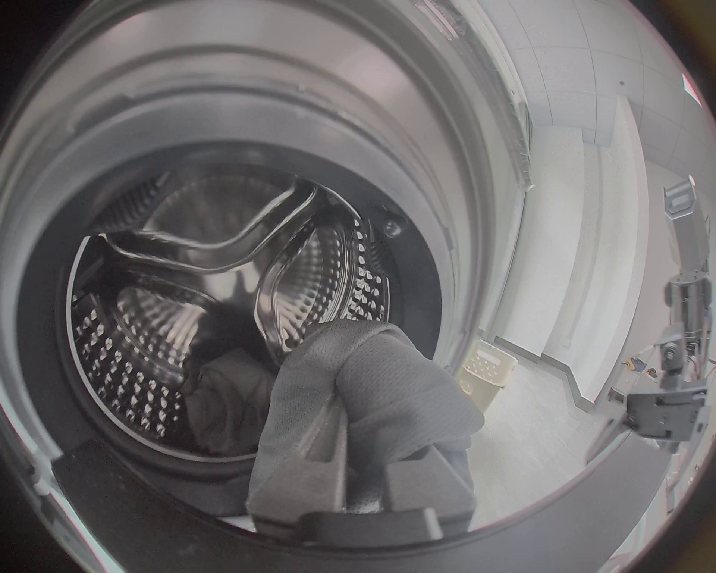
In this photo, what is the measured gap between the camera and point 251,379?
20.5cm

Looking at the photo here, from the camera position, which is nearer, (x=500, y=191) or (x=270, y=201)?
(x=500, y=191)

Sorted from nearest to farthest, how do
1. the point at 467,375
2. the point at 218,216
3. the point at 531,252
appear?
the point at 218,216 → the point at 467,375 → the point at 531,252

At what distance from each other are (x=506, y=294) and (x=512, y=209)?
2.157 m

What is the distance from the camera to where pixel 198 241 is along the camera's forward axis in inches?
9.50

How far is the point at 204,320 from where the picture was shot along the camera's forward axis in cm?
28.6

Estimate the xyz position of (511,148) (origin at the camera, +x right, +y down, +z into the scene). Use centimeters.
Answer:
(15.6, -13.9, 13.6)

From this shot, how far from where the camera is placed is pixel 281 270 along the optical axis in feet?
1.133

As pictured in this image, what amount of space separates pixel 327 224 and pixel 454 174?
325mm

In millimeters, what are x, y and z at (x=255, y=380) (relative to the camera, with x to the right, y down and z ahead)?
(-124, 116, 207)

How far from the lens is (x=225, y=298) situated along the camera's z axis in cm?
28.6

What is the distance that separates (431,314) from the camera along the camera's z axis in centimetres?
15.4

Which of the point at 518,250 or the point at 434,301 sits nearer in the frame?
the point at 434,301

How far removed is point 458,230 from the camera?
4.92 inches

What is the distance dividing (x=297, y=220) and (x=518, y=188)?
355 mm

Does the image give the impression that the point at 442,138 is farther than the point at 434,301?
No

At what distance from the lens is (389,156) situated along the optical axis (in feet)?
0.237

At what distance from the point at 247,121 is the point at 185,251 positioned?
0.975 feet

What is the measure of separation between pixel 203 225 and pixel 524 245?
2478mm

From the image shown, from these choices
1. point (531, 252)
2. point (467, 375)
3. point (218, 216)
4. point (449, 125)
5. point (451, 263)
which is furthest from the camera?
point (531, 252)

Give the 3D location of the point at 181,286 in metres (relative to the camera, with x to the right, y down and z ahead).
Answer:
(-0.283, 0.000, 0.245)

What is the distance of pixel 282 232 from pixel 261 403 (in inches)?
10.65

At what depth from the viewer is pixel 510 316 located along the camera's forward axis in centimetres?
173.9
